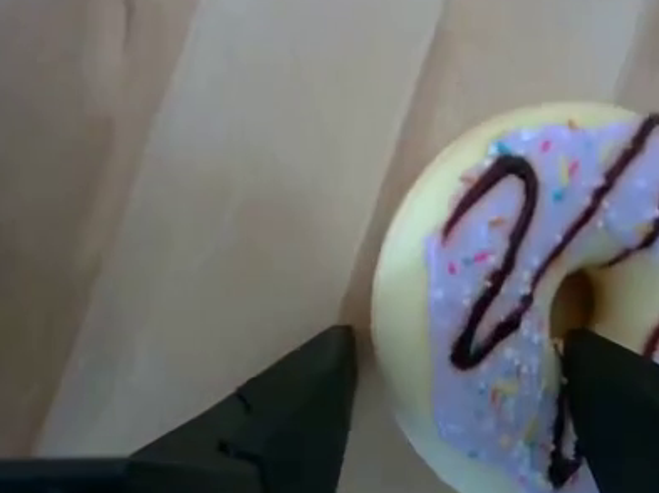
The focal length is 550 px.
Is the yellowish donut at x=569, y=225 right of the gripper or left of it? For the yellowish donut at x=569, y=225, it's right.
